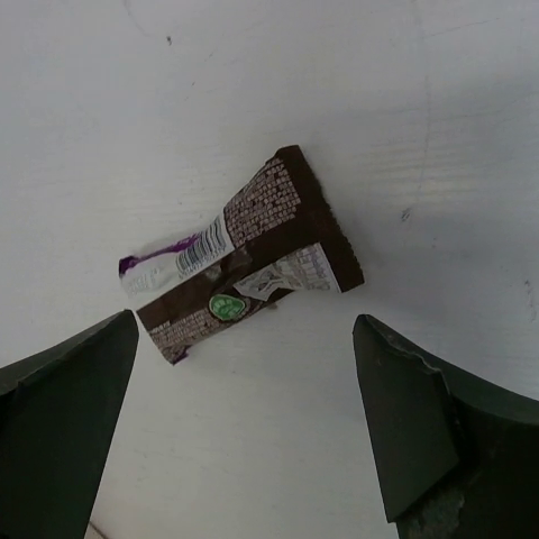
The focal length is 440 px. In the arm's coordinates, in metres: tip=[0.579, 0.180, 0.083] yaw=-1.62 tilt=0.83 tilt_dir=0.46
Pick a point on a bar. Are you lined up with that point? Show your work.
Bar: pixel (240, 265)
Going straight down, the gripper lands at: (307, 293)
Error right in the picture ≈ -0.018 m
Error up in the picture ≈ 0.015 m
Picture right, in the arm's axes = (cos(yaw), sin(yaw)) = (cos(-1.62), sin(-1.62)) = (-0.049, -0.999)
Picture up, in the arm's axes = (-sin(yaw), cos(yaw)) = (0.999, -0.049)
Move = error right × picture right + error up × picture up = -0.018 × (-0.049, -0.999) + 0.015 × (0.999, -0.049) = (0.016, 0.017) m
Target = tip + move = (0.579, 0.180) + (0.016, 0.017) = (0.595, 0.197) m
Distance to move = √(0.016² + 0.017²) = 0.023 m
Lined up (within 0.02 m)? 0.023 ≥ 0.02, so no
